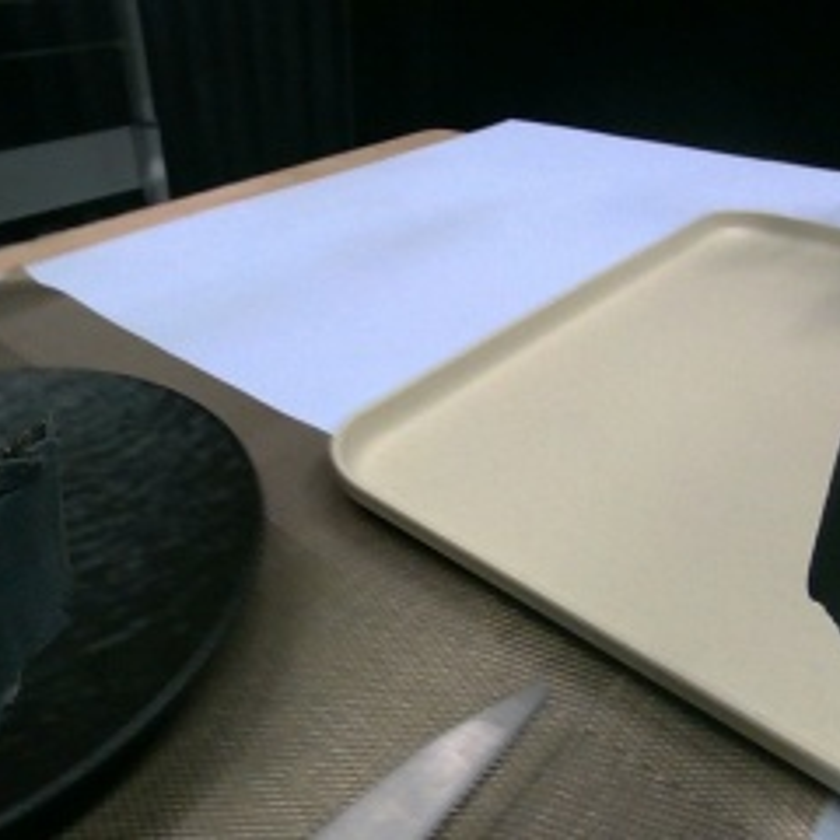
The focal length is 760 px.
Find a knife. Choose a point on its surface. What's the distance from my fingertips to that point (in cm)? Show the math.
Where the fingertips would meet: pixel (432, 471), depth: about 11.4 cm
Knife: pixel (411, 799), depth: about 17.4 cm
Forward = object depth - fingertip depth = 17.4 - 11.4 = 6.0 cm
Right of the fingertips: about 0.0 cm
Down from the fingertips: about 8.0 cm
Straight-line distance = sqrt(forward^2 + right^2 + down^2) = sqrt(6.0^2 + 0.0^2 + 8.0^2) = 10.0 cm
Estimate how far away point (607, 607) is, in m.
0.219
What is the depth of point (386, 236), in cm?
50.1
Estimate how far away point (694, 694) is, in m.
0.185
